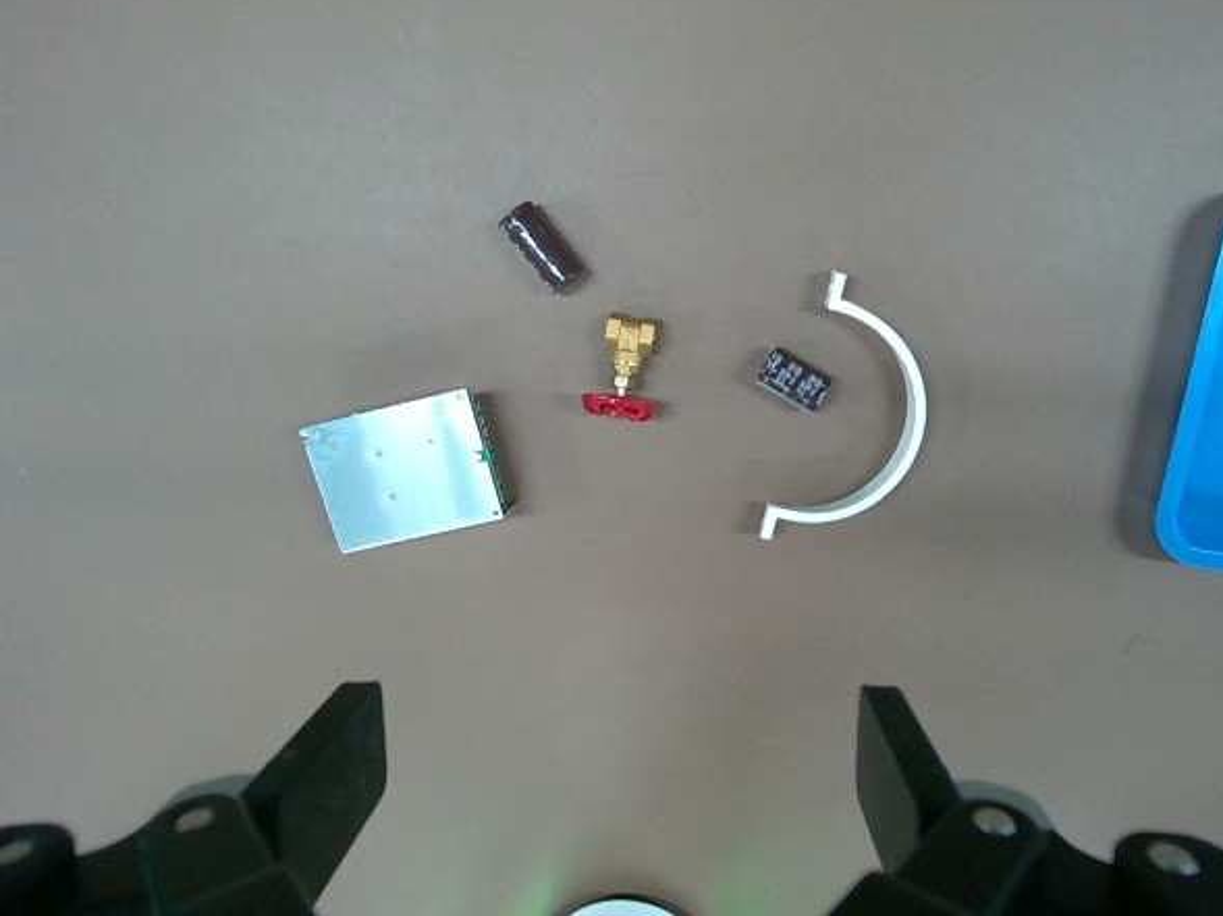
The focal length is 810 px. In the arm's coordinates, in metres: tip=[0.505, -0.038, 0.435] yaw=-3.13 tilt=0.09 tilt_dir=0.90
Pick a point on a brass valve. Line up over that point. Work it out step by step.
Brass valve: pixel (630, 335)
Going straight down, the gripper lands at: (692, 415)
Gap right in the image ≈ -0.041 m
Gap up in the image ≈ 0.061 m
Image right, in the arm's axes = (cos(yaw), sin(yaw)) = (cos(-3.13), sin(-3.13)) = (-1.000, -0.012)
Image up, in the arm's axes = (-sin(yaw), cos(yaw)) = (0.012, -1.000)
Move = gap right × image right + gap up × image up = -0.041 × (-1.000, -0.012) + 0.061 × (0.012, -1.000) = (0.042, -0.061) m
Goal = tip + move = (0.505, -0.038) + (0.042, -0.061) = (0.547, -0.099) m
Distance to move = √(0.042² + (-0.061)²) = 0.074 m
Lined up before moving (within 0.02 m)? 0.074 ≥ 0.02, so no
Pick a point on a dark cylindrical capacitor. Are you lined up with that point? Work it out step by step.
Dark cylindrical capacitor: pixel (528, 229)
Going straight down, the gripper lands at: (692, 415)
Gap right in the image ≈ -0.110 m
Gap up in the image ≈ 0.135 m
Image right, in the arm's axes = (cos(yaw), sin(yaw)) = (cos(-3.13), sin(-3.13)) = (-1.000, -0.012)
Image up, in the arm's axes = (-sin(yaw), cos(yaw)) = (0.012, -1.000)
Move = gap right × image right + gap up × image up = -0.110 × (-1.000, -0.012) + 0.135 × (0.012, -1.000) = (0.112, -0.134) m
Goal = tip + move = (0.505, -0.038) + (0.112, -0.134) = (0.617, -0.172) m
Distance to move = √(0.112² + (-0.134)²) = 0.175 m
Lined up (within 0.02 m)? 0.175 ≥ 0.02, so no
